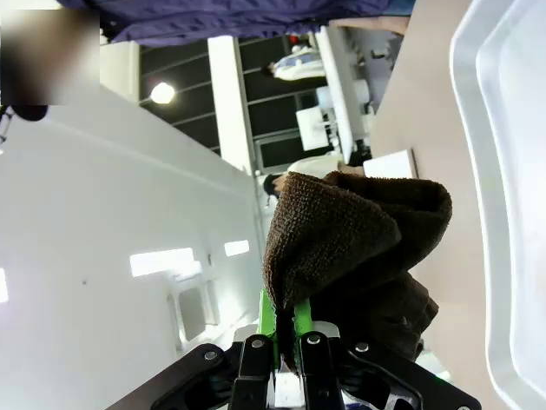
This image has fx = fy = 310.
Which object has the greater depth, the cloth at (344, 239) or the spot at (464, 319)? the spot at (464, 319)
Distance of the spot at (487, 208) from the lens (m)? 0.261 m
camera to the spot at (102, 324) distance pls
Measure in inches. 76.8 in
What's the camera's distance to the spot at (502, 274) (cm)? 25.1 cm
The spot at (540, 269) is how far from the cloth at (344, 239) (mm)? 222 mm
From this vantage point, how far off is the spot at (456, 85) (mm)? 271 mm
